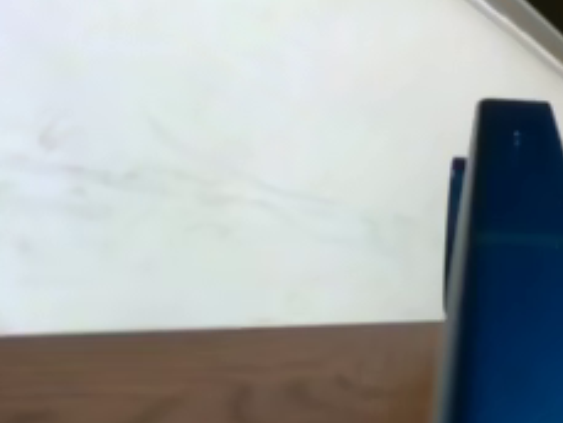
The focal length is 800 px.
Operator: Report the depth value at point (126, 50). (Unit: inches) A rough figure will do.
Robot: 18 in
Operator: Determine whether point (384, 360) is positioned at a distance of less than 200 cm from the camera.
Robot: Yes
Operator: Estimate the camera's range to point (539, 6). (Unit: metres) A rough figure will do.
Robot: 0.72 m
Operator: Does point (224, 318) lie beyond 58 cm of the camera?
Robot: Yes
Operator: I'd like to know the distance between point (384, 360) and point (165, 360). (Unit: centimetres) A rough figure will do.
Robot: 31 cm
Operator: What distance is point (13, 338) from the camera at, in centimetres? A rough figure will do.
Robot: 59 cm
